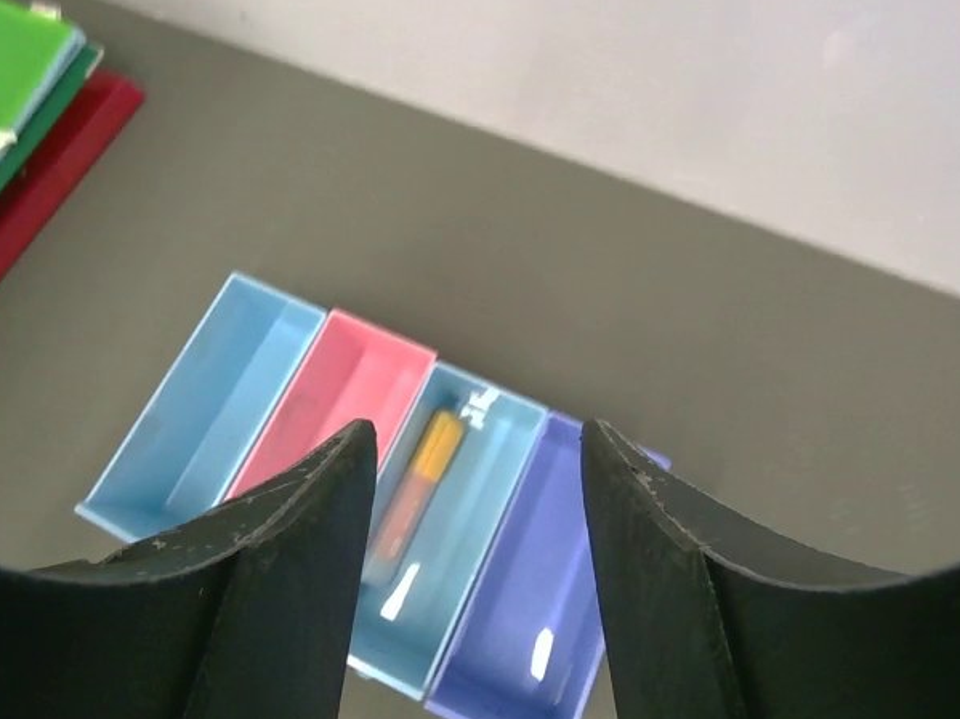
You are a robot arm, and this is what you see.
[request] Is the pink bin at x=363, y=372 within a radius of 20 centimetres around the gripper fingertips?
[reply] No.
